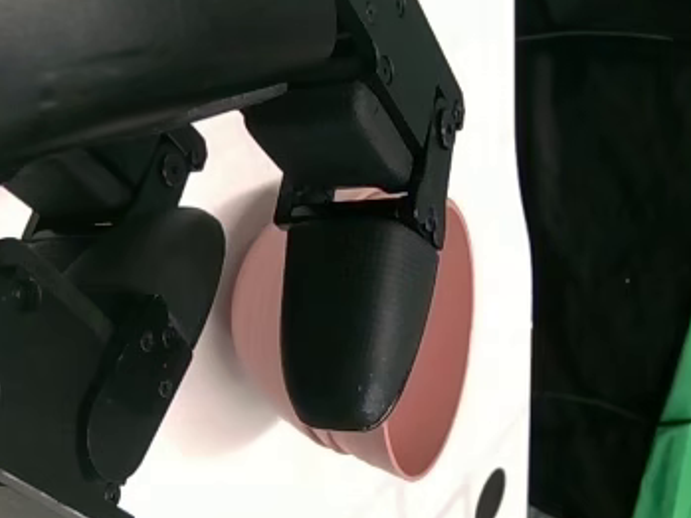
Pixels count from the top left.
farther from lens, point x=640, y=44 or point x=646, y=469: point x=646, y=469
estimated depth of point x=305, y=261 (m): 0.15
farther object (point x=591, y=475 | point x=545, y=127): point x=591, y=475
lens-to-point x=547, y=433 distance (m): 1.13
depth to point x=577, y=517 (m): 1.17
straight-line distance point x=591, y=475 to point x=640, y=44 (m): 0.62
